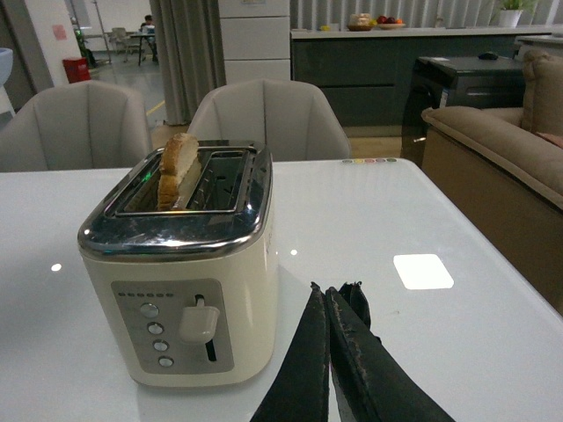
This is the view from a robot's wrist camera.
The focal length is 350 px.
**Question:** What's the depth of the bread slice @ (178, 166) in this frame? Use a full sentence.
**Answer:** From the lens, the bread slice @ (178, 166) is about 0.324 meters away.

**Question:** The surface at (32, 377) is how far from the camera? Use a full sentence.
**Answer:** The surface at (32, 377) is at a depth of 0.374 meters.

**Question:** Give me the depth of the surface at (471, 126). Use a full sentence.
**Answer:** The surface at (471, 126) has a depth from the camera of 1.357 meters.

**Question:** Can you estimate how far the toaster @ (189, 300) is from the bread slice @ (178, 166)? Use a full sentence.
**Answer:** The vector from the bread slice @ (178, 166) to the toaster @ (189, 300) has a length of 0.127 meters.

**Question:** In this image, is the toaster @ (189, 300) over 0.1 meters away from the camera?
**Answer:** Yes

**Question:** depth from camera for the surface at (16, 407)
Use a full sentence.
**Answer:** In this image, the depth of the surface at (16, 407) is roughly 0.346 meters.

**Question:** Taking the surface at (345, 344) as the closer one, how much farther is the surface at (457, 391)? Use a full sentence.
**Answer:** With the surface at (345, 344) set to zero depth, the surface at (457, 391) sits at 0.276 meters.

